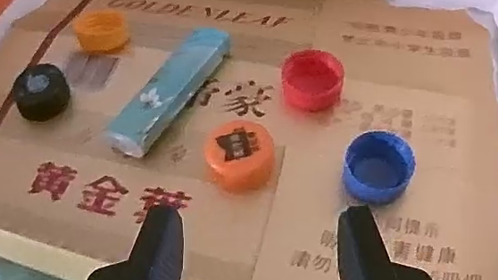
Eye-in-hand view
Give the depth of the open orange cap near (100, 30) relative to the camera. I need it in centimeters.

28.8 cm

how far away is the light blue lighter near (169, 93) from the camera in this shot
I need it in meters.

0.256 m

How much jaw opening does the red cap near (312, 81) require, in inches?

1.2 in

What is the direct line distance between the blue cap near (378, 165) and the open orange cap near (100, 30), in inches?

6.3 in

